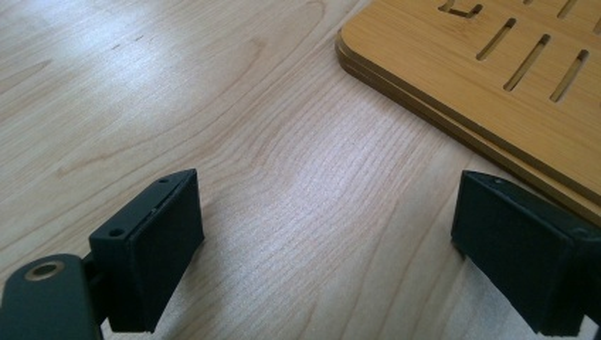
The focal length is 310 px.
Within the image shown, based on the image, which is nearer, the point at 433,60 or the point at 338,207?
the point at 338,207

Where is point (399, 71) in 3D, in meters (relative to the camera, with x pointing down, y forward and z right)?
(-0.039, 0.122, 0.039)

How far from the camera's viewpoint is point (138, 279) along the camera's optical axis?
6.1 centimetres

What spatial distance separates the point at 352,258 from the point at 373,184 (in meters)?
0.027

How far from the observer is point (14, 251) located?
9.7cm

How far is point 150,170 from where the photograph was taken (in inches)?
4.35

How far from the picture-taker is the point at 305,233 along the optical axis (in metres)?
0.100

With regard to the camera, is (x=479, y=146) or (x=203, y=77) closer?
(x=479, y=146)

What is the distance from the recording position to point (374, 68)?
4.92 inches

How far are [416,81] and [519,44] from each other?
0.055 meters

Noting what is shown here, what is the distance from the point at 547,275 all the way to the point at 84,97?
162 mm

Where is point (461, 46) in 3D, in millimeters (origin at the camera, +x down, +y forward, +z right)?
(-53, 131, 69)

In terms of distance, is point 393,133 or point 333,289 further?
point 393,133

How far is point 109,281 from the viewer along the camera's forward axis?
6.1 cm

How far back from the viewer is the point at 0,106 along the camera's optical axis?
12.4 centimetres

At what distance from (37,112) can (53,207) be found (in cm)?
4.6

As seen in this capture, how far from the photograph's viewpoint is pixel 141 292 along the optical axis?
62mm

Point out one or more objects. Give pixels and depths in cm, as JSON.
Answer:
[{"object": "board", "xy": [498, 78], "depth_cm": 12.2}]
